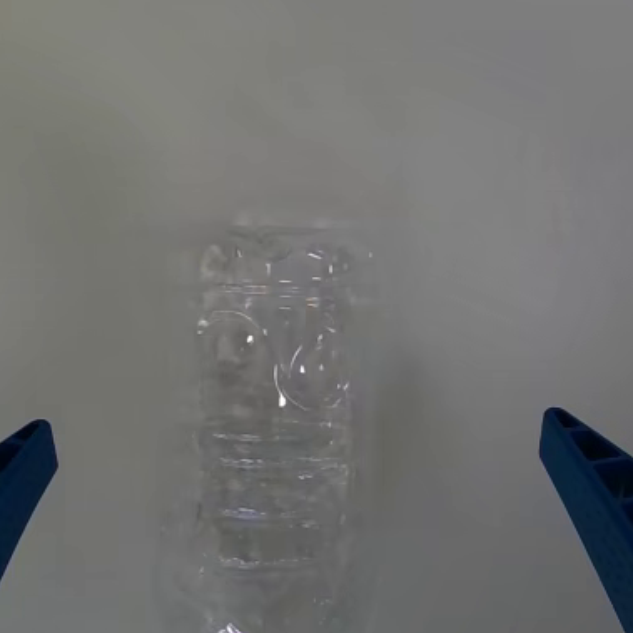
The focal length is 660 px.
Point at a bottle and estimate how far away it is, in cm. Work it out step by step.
Pixel: (264, 565)
Edge pixels: (175, 497), (369, 502)
Size in pixels = √((369 − 175)² + (502 − 497)²) = 194 px
Real size ≈ 6.4 cm
Distance = focal length × real size / size in pixels = 660 × 6.4 / 194 = 21.8 cm
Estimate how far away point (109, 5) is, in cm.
22.6
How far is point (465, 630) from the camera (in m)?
0.210
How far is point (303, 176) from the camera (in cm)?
21.9
